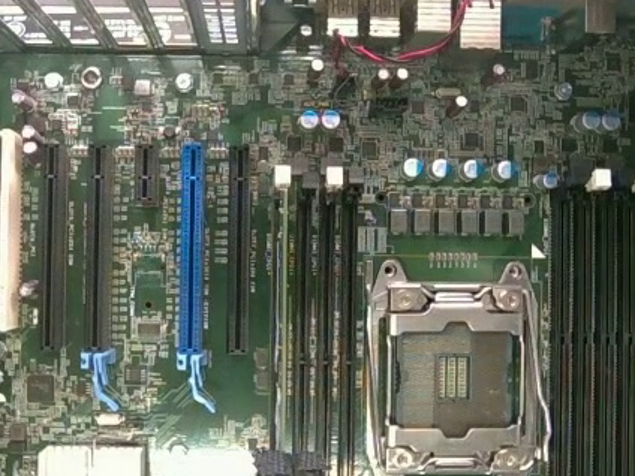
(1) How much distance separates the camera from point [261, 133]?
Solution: 267 mm.
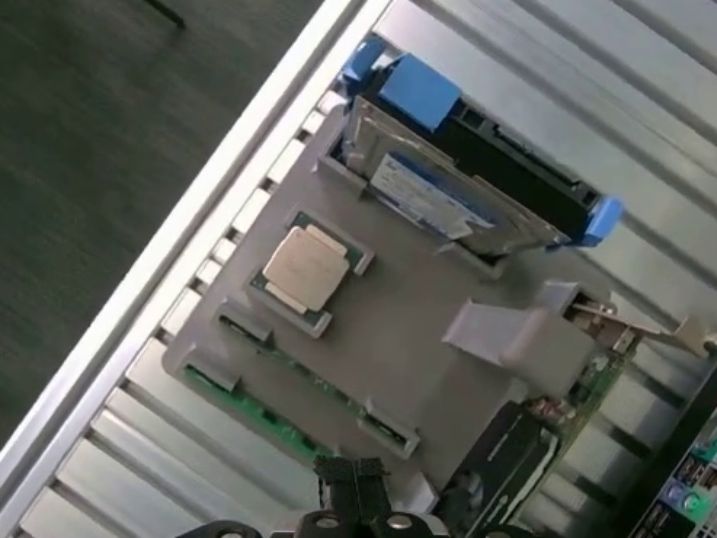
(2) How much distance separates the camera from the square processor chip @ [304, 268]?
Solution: 352 mm.
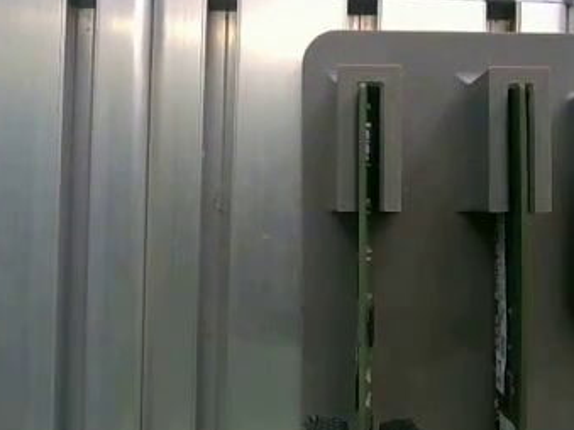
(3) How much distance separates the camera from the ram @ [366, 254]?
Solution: 162 mm.
